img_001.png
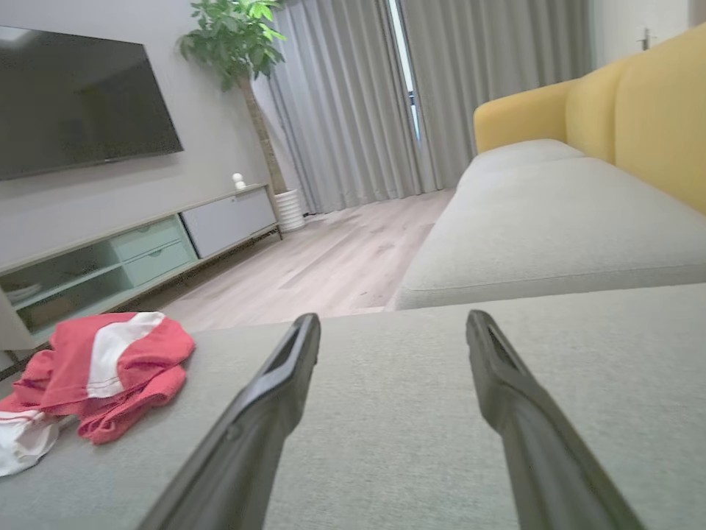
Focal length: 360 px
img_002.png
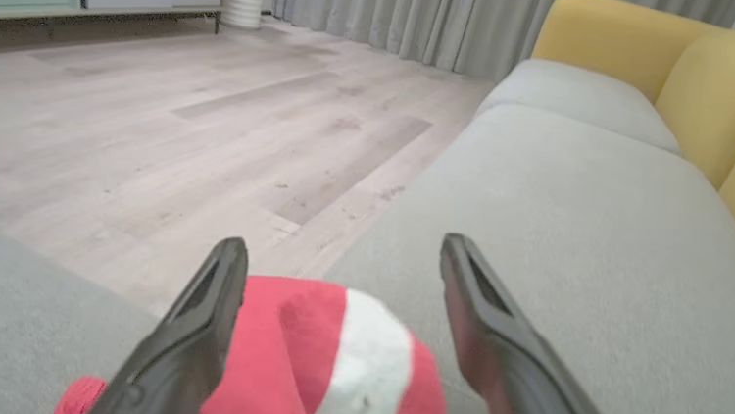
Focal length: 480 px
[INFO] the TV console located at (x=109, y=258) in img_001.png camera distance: 6.7 feet
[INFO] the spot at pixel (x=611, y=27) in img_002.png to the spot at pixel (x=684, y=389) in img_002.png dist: 7.2 feet
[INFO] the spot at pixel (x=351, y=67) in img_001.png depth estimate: 11.7 feet
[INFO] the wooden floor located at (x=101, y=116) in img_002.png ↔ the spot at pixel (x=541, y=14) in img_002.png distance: 8.8 feet
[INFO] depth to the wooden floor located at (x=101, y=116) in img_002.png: 4.8 feet
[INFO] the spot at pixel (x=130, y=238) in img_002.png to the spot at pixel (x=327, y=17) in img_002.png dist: 9.8 feet
